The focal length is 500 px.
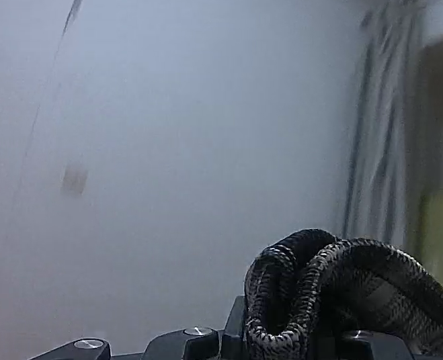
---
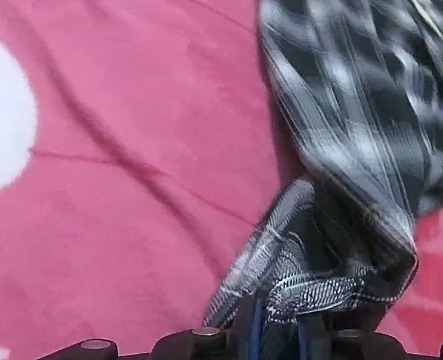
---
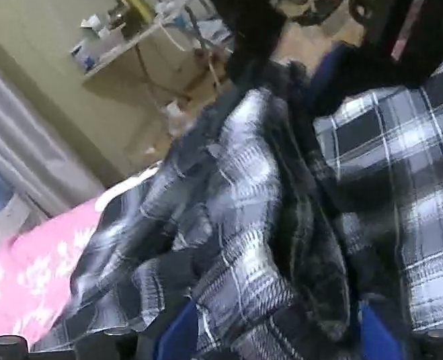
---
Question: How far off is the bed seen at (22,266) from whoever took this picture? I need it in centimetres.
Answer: Relative to the camera, the bed seen at (22,266) sits at a depth of 54 cm.

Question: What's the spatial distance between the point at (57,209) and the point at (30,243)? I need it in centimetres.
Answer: Taking depth into account, the point at (57,209) and the point at (30,243) are 126 cm apart.

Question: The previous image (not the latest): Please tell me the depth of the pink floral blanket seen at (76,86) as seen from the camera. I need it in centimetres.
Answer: The estimated depth of the pink floral blanket seen at (76,86) from the camera is 21 cm.

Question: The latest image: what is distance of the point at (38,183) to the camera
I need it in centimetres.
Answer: Looking through the camera, the point at (38,183) is about 174 cm away.

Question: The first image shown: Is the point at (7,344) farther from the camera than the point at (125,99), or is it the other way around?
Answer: Looking at the point at (7,344) and the point at (125,99), the one further back is the point at (125,99).

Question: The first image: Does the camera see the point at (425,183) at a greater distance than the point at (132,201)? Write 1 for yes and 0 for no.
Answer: 1

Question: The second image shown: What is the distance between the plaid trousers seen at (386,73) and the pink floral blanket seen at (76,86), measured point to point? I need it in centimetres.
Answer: From the plaid trousers seen at (386,73) to the pink floral blanket seen at (76,86) it is 20 cm.

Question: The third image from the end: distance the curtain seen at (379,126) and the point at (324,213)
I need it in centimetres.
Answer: Straight-line distance, the curtain seen at (379,126) to the point at (324,213): 45 cm.

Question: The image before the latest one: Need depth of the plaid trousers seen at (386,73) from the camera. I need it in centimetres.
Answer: Judging by eye, the plaid trousers seen at (386,73) are 31 cm from the camera.

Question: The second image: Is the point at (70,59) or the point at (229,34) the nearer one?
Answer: In the depth comparison of the point at (70,59) and the point at (229,34), the closer one is the point at (70,59).

